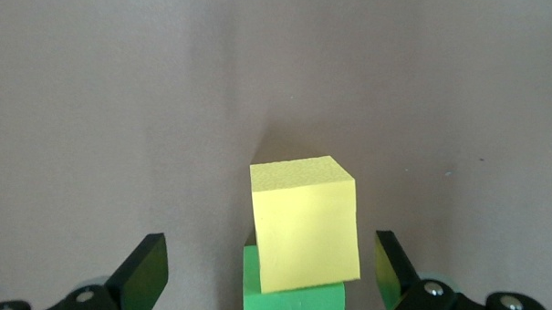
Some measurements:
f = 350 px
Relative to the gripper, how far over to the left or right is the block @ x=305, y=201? Estimate: 1.7 centimetres right.
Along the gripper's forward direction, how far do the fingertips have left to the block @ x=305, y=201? Around 2.4 centimetres forward.
